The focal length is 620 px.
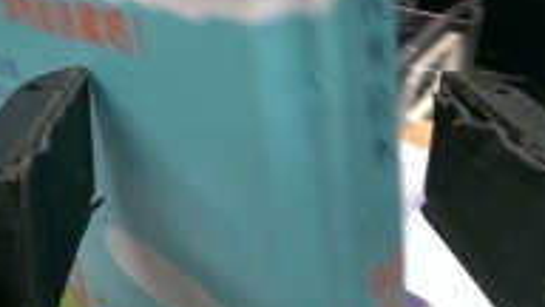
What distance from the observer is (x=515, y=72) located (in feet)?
6.216

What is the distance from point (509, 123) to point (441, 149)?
15mm

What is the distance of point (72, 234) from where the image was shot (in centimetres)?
8.7

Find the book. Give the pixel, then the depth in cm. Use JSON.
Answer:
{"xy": [237, 106], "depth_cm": 8.9}

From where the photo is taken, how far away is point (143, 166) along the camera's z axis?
0.098 meters

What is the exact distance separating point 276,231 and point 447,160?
2.8cm

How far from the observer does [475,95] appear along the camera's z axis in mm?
91

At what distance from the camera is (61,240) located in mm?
81

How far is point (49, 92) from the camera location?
3.37 inches

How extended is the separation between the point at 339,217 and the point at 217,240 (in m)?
0.018

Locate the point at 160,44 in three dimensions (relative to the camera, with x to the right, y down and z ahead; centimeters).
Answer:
(-1.6, -1.5, 8.4)

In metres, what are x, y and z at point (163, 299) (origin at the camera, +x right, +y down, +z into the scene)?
(-0.021, 0.028, 0.121)

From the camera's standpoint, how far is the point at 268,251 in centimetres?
9.8

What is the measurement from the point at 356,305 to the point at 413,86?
0.826 feet

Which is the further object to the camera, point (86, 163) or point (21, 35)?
point (21, 35)

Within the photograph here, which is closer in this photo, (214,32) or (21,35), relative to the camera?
(214,32)

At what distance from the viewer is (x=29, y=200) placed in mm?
68
